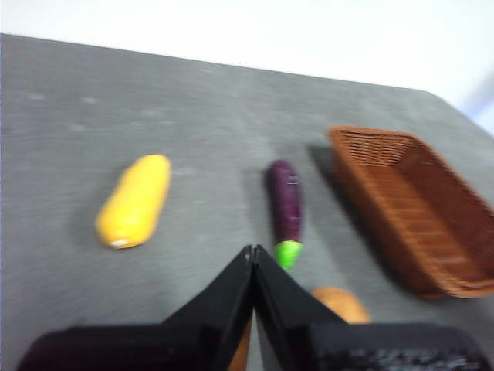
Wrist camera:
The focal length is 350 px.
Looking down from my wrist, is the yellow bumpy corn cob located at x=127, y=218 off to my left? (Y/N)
Y.
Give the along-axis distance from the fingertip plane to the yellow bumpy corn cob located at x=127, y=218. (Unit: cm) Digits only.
17.7
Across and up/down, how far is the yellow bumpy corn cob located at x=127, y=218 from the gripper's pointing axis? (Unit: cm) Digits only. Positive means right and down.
(-11.5, 6.9)
